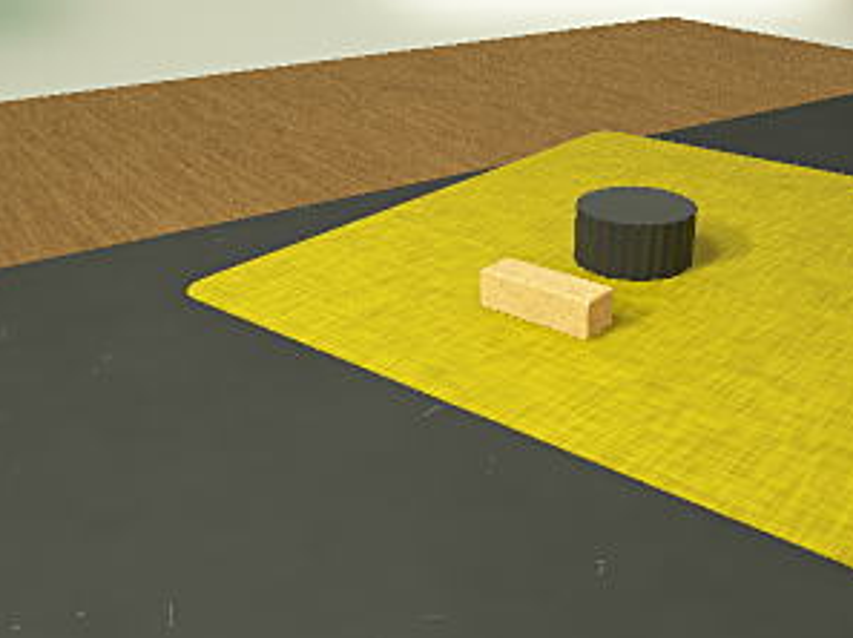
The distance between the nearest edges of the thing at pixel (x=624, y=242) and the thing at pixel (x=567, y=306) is 4.3 cm.
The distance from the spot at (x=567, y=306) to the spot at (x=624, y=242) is 6.6 cm.
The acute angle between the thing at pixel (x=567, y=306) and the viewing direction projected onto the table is 48°.
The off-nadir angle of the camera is 65°.
